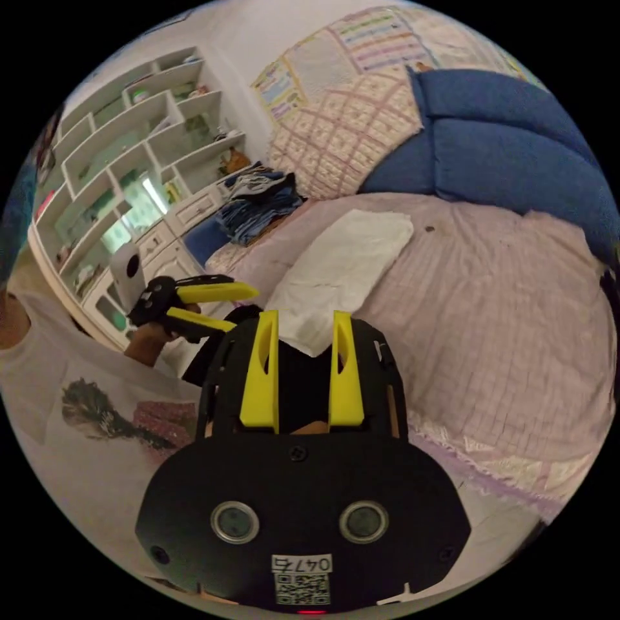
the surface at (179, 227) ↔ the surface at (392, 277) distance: 1900 millimetres
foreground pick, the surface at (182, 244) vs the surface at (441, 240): The surface at (441, 240)
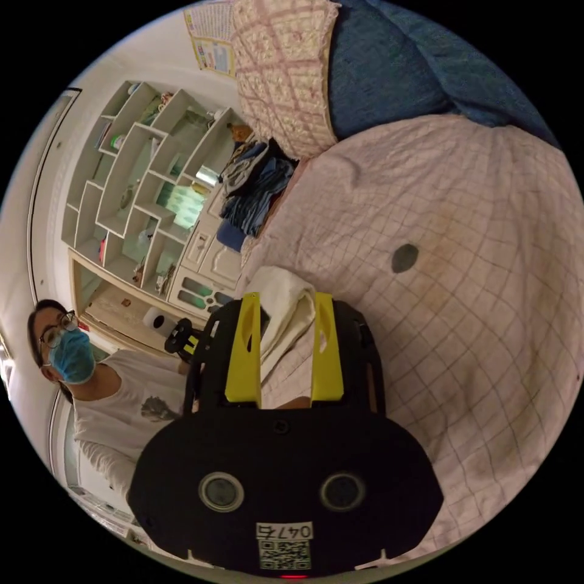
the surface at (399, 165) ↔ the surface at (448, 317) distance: 284 millimetres
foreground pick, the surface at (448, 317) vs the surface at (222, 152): The surface at (448, 317)
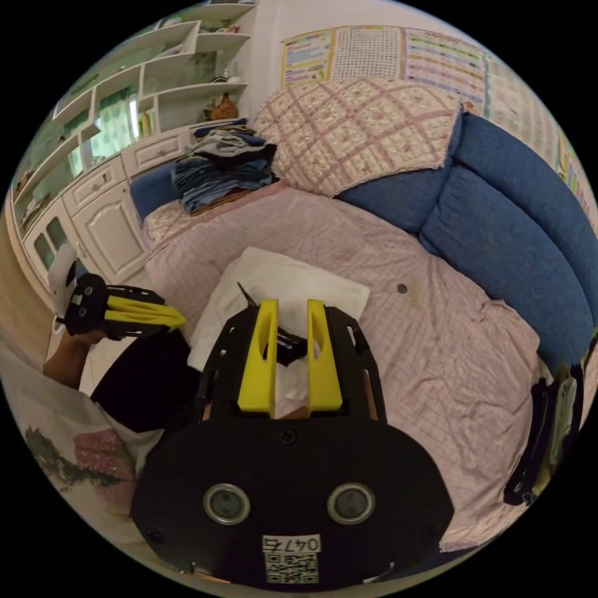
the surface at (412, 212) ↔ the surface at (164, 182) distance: 1441 millimetres
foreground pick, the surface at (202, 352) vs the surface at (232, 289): The surface at (202, 352)
